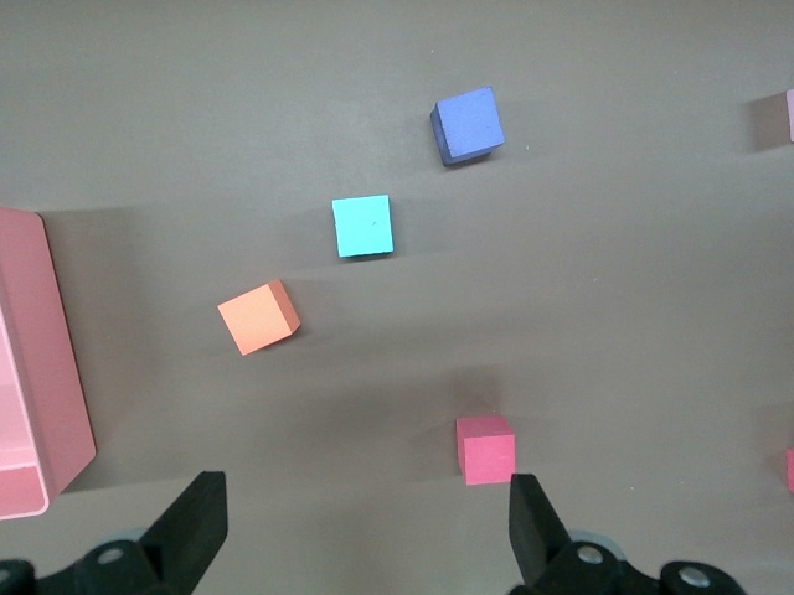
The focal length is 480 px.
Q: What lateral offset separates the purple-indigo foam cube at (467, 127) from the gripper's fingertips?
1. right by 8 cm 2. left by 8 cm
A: 1. right by 8 cm
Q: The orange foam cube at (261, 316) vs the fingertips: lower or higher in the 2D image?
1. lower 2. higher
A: 2. higher
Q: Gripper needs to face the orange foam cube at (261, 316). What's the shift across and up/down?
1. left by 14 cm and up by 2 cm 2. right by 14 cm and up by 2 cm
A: 1. left by 14 cm and up by 2 cm
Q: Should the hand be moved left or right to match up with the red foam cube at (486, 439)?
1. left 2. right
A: 2. right
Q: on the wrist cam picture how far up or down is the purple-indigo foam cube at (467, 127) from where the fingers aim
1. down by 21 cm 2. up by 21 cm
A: 2. up by 21 cm
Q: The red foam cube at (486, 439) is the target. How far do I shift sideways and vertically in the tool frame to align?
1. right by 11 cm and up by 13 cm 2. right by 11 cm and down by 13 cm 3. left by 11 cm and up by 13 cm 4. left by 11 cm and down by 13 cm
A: 2. right by 11 cm and down by 13 cm
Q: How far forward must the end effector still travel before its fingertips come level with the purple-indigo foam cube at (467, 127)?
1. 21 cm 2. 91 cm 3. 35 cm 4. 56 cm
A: 3. 35 cm
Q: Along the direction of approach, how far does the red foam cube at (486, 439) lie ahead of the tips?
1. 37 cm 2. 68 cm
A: 1. 37 cm
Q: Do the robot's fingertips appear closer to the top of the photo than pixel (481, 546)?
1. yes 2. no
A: 1. yes
